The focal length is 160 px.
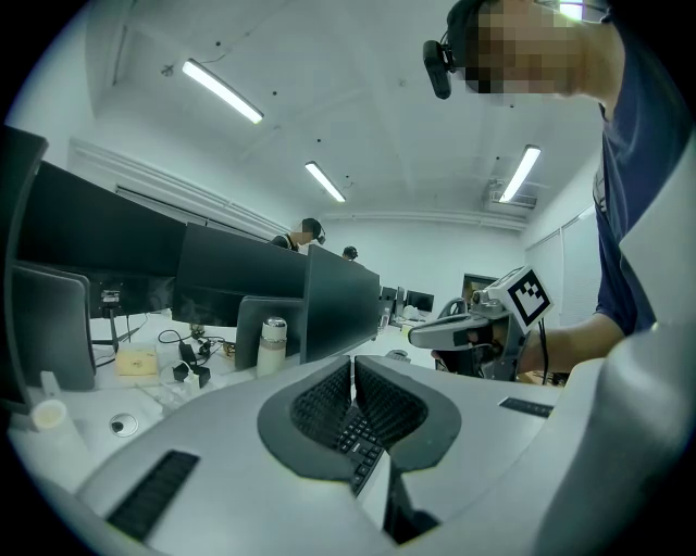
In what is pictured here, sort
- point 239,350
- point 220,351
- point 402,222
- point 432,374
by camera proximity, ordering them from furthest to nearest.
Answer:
point 402,222 → point 220,351 → point 239,350 → point 432,374

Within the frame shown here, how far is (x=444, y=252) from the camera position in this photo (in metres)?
3.259

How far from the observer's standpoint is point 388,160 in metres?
2.687

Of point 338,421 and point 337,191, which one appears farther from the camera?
point 337,191

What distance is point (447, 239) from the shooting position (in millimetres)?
3261

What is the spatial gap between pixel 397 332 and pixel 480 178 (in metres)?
3.426

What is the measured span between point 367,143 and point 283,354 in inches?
127.90

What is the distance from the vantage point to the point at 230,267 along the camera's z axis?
552 millimetres

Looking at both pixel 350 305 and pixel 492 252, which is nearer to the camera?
pixel 350 305

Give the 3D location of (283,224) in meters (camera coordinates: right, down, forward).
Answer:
(-1.539, -1.221, 3.616)

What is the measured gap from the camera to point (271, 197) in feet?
10.506

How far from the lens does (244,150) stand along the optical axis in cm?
226.4

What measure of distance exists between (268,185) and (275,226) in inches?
36.32

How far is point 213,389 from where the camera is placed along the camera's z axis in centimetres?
28.8

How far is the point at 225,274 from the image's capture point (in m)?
0.540

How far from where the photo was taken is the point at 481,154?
195.2cm

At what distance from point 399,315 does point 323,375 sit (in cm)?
213.8

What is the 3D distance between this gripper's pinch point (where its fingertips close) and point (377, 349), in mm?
925

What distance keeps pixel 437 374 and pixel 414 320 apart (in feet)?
8.464

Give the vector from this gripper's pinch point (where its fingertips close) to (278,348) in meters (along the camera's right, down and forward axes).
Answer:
(-0.214, 0.161, 0.330)

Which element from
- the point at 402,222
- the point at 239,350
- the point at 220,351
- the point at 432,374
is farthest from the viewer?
the point at 402,222

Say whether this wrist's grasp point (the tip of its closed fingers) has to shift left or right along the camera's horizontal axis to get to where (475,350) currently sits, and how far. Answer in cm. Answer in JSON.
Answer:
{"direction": "right", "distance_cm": 15.2}

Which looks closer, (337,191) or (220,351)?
(220,351)

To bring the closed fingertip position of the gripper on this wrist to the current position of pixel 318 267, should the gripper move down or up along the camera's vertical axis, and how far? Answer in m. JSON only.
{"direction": "up", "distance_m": 0.074}

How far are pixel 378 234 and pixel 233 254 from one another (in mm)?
3737

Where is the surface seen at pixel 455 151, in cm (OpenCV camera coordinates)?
(182.0, -213.4, 209.9)

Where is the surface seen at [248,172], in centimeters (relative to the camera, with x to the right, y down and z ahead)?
(-193.6, -201.5, 256.5)
